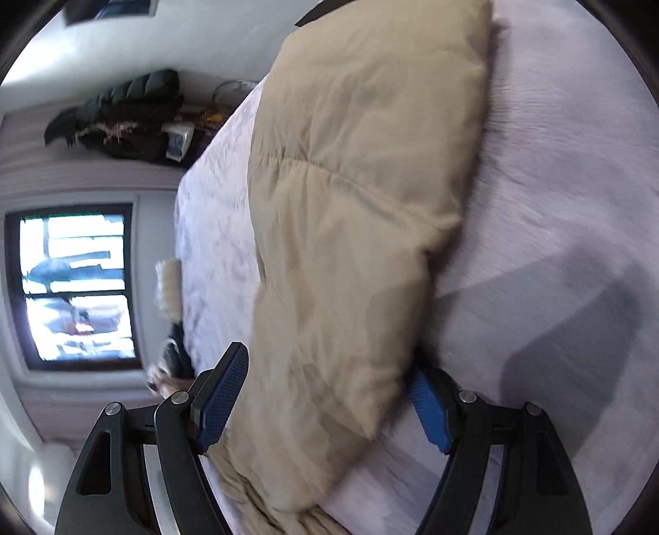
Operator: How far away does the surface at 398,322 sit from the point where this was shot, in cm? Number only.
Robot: 8.4
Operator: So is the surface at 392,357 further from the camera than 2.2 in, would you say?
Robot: Yes
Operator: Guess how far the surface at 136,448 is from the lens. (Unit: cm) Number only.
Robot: 5.2
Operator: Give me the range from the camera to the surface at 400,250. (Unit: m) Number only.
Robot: 0.076
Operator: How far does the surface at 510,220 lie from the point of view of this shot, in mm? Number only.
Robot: 68
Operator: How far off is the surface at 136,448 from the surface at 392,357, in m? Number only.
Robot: 0.098
